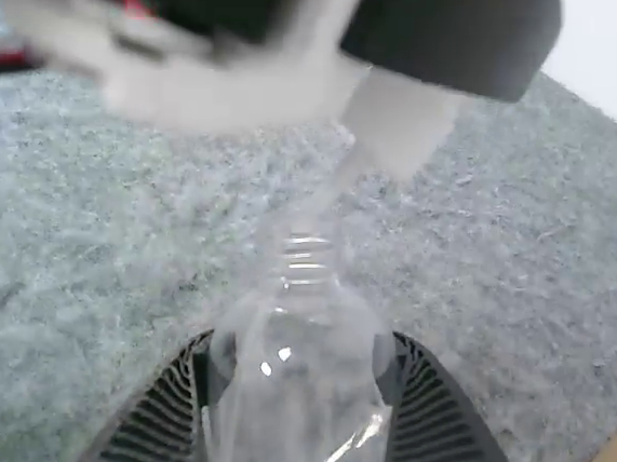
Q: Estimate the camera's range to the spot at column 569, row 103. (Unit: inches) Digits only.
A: 17.2
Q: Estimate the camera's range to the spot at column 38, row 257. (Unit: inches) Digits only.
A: 9.8
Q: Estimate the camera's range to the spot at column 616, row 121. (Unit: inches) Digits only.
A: 17.1
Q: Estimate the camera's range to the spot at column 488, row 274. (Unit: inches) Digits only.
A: 11.6
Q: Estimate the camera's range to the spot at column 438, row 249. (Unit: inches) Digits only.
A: 11.8
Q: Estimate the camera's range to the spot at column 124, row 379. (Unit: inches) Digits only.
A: 8.3
